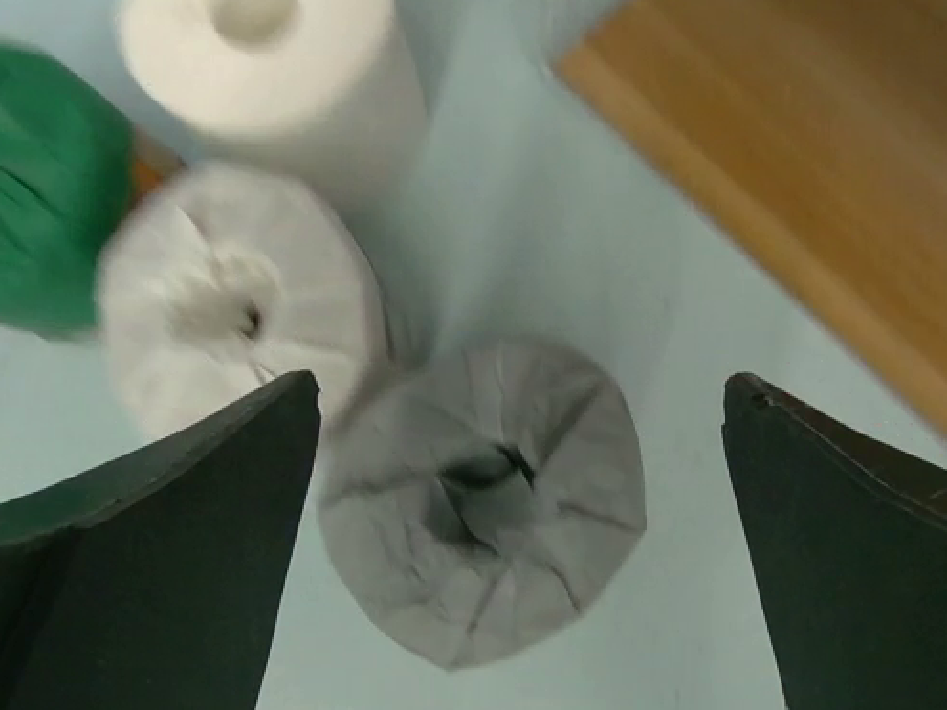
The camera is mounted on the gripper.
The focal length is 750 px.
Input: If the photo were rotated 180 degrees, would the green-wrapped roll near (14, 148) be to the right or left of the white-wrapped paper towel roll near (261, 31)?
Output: right
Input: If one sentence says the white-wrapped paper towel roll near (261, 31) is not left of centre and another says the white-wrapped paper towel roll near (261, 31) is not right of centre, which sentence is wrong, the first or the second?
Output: the first
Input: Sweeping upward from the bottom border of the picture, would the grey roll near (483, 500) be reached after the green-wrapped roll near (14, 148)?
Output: no
